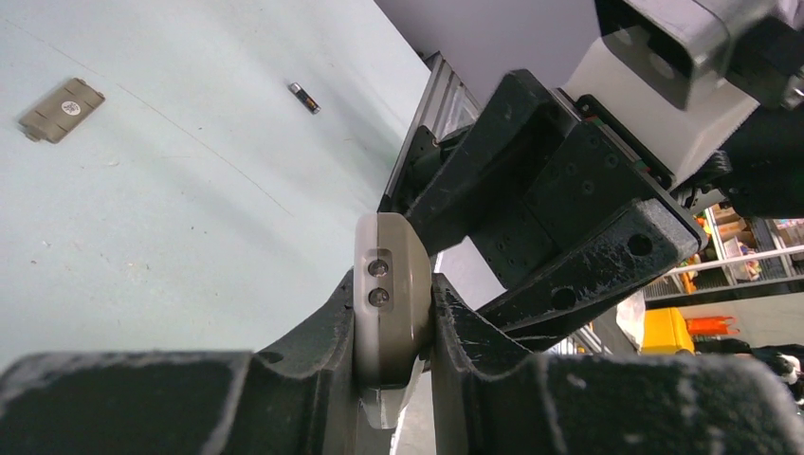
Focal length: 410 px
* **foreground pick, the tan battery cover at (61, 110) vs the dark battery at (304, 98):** tan battery cover
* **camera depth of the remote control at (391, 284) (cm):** 10
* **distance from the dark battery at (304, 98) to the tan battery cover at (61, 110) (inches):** 9
